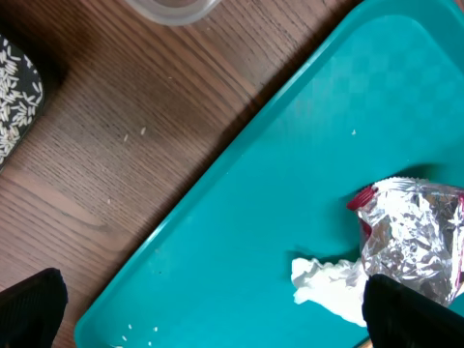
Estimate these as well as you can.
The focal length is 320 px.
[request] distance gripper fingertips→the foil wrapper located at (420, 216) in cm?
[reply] Right now, the foil wrapper located at (420, 216) is 20.3 centimetres from the gripper tips.
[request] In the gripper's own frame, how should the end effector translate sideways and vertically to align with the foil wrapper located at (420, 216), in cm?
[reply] The alignment correction needed for the foil wrapper located at (420, 216) in the tool frame is 15.1 centimetres right and 5.6 centimetres down.
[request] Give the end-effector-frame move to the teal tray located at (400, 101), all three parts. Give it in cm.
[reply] From the current fingertip position, the teal tray located at (400, 101) is reached by moving 13.3 centimetres right, 2.1 centimetres up and 15.4 centimetres forward.
